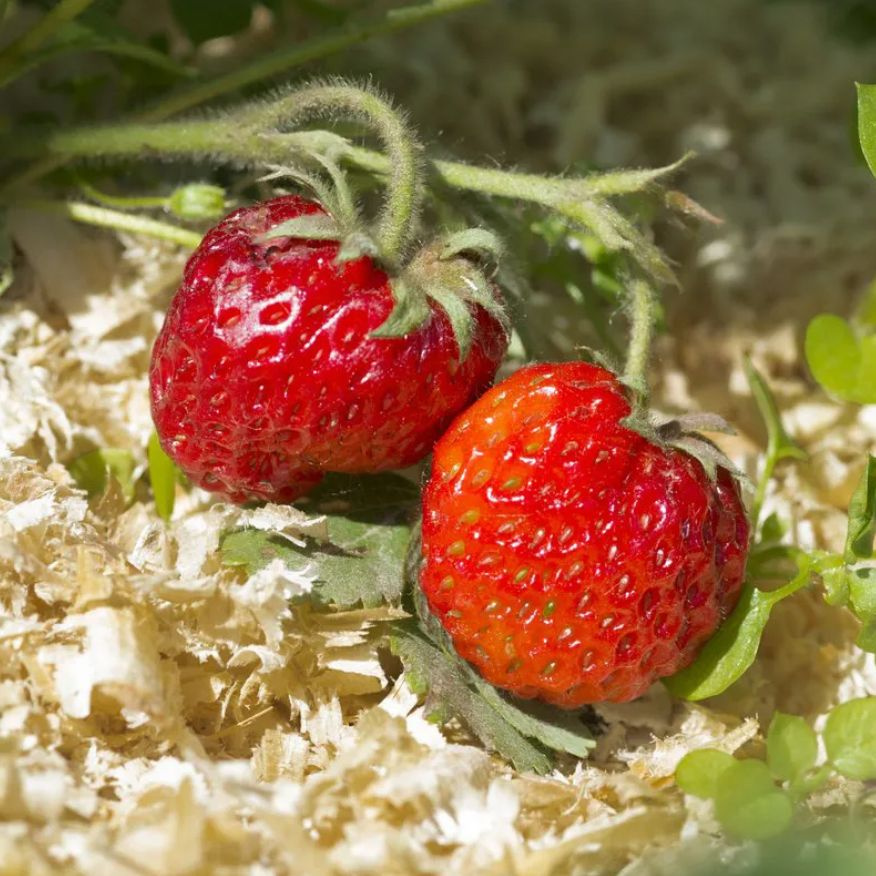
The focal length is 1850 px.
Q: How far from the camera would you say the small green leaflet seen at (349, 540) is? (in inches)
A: Roughly 7.3 inches
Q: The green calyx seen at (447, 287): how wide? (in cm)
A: Roughly 1.5 centimetres
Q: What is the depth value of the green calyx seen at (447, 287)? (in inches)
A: Roughly 7.0 inches
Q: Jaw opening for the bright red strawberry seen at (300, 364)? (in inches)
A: Roughly 1.3 inches
